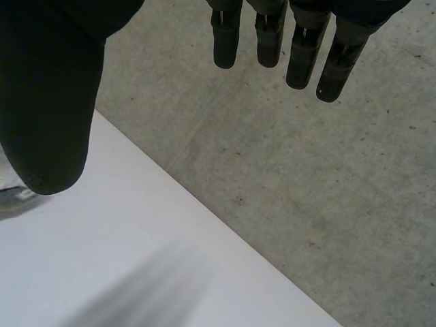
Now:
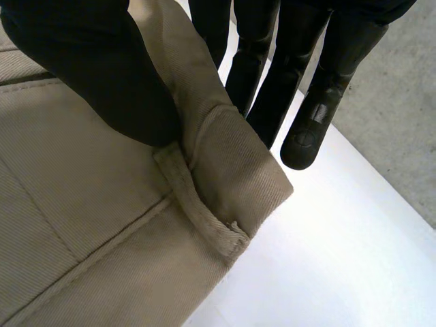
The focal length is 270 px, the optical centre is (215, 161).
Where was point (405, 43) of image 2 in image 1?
[270, 165]
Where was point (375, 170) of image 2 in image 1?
[274, 267]
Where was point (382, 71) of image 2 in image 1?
[260, 185]
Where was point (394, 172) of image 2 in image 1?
[289, 267]
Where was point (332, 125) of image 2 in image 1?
[232, 230]
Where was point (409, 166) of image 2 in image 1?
[298, 260]
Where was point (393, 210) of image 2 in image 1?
[291, 304]
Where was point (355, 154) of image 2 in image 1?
[254, 256]
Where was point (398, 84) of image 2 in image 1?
[273, 194]
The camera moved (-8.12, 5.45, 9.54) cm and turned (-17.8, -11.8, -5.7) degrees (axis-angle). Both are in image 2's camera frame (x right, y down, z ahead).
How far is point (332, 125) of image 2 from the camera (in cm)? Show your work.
Same point in image 1: (232, 230)
Lens distortion: small
Without the rotation = (232, 230) rotated by (17.8, 11.8, 5.7) degrees = (285, 149)
Parallax in x = 285 - 332 = -47 px
Pixels from centre = 285 - 215 = 70 px
Depth = (focal length * move right - pixels from centre * move ahead) / parallax = (270 * (-8.12) - 70 * 9.54) / (-47) = (-2192.4 - 667.8) / (-47) = -2860.2 / (-47) = 60.9 cm
